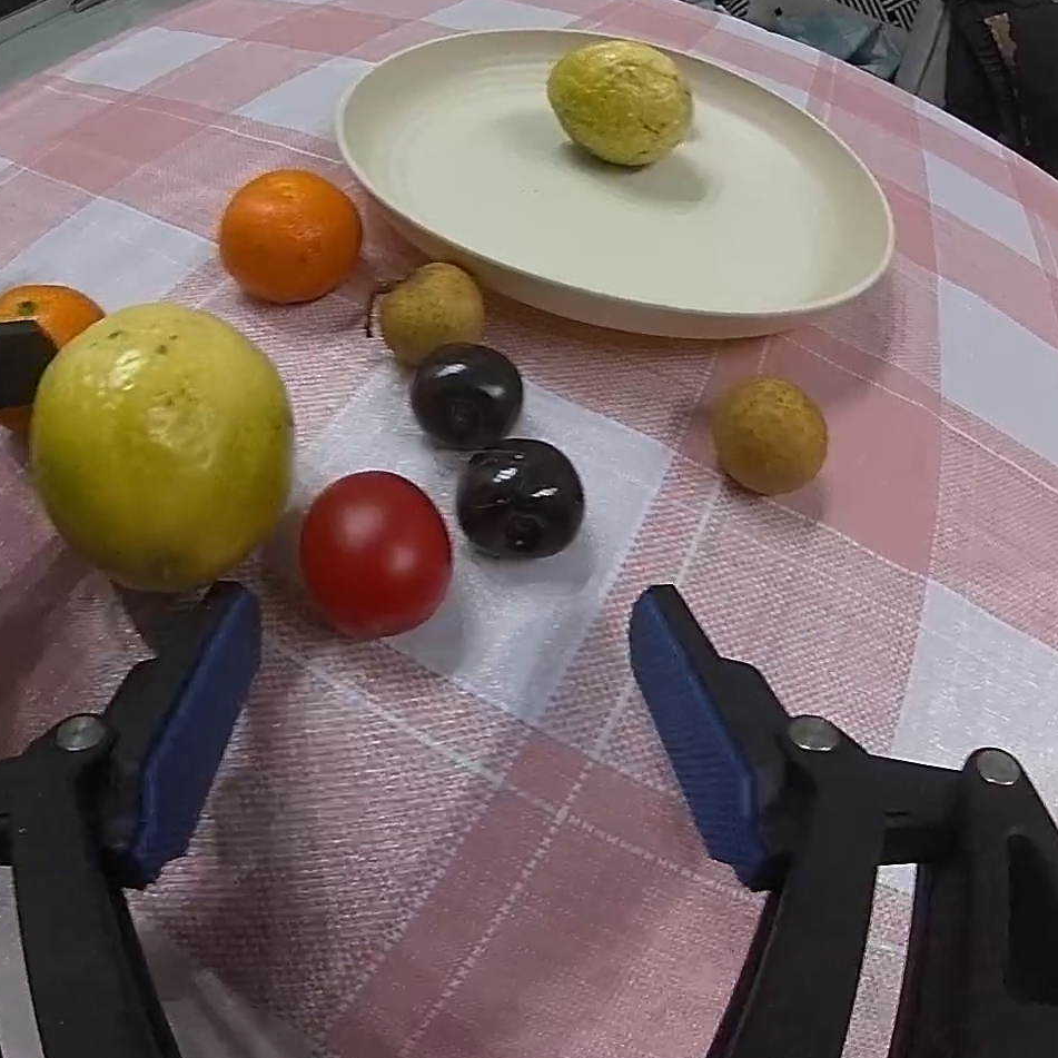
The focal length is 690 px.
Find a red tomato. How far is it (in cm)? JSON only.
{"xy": [374, 549], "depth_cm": 11.5}
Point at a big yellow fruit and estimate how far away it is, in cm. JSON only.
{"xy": [164, 445], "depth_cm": 10.1}
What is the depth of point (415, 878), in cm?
10.1
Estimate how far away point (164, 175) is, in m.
0.235
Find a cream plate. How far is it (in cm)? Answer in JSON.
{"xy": [634, 316], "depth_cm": 15.9}
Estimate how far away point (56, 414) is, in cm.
10.1
